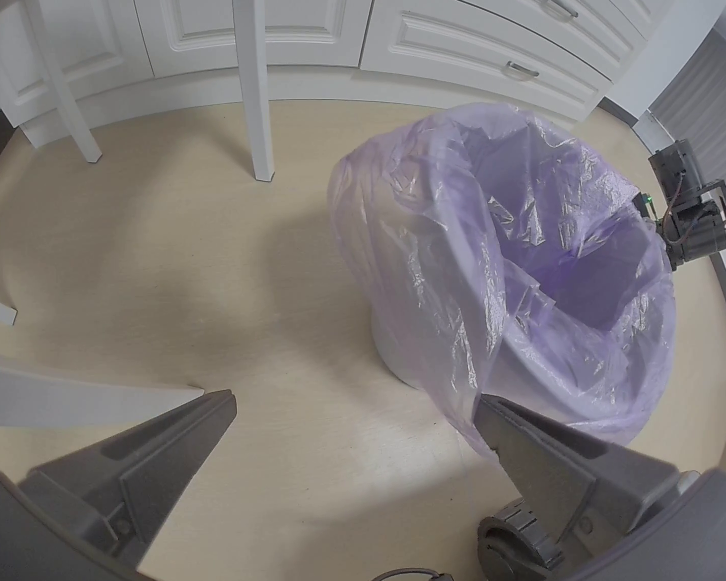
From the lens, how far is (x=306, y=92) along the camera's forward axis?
0.458m

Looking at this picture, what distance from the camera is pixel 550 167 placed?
0.604 ft

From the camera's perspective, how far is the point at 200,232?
0.329 m

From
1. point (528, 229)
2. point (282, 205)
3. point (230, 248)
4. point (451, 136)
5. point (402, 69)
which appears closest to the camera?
point (451, 136)

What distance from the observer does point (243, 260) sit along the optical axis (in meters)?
0.328

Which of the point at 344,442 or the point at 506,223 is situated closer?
the point at 506,223

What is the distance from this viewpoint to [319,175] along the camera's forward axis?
0.405 metres

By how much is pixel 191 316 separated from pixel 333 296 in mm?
182

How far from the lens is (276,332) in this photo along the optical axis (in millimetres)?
306

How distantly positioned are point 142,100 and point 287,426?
0.648 meters

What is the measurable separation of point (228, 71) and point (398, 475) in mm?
701

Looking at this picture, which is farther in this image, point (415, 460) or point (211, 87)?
point (211, 87)

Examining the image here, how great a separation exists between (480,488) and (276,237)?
1.424ft

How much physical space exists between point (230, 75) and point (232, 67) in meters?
0.019

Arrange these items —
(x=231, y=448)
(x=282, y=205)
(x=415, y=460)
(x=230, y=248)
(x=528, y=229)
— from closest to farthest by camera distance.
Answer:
(x=528, y=229), (x=231, y=448), (x=415, y=460), (x=230, y=248), (x=282, y=205)

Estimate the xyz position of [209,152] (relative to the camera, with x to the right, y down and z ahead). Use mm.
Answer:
(-269, -239, 380)

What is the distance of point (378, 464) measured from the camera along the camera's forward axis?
0.274m

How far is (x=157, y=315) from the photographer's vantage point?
0.278m

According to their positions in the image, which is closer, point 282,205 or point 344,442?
point 344,442

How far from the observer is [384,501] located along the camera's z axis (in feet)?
0.850

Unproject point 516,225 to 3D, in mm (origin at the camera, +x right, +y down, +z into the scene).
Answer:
(139, -57, 213)

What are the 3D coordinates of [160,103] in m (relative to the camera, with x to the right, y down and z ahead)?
(-0.417, -0.377, 0.371)
